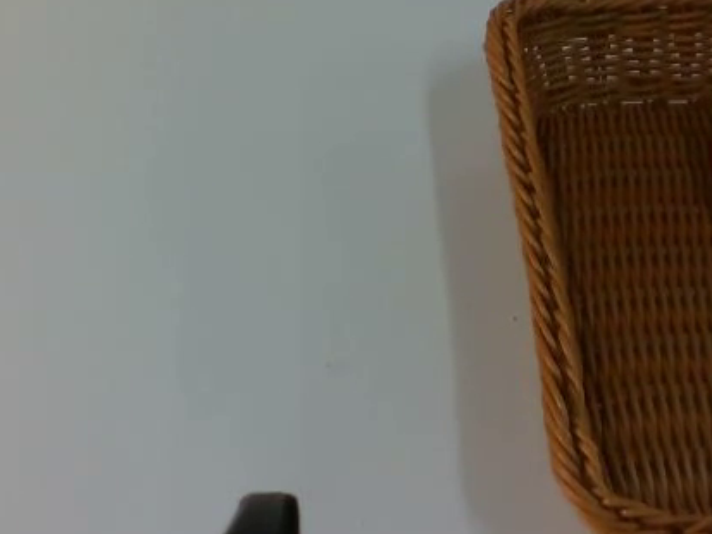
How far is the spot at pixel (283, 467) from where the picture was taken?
42.8 cm.

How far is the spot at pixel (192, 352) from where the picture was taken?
46.1 cm.

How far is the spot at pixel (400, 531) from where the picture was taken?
41.2 cm.

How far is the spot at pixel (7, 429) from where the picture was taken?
43.6 cm.

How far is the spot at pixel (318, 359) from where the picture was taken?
46.1 cm.

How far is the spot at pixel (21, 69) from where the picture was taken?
57.4 cm.

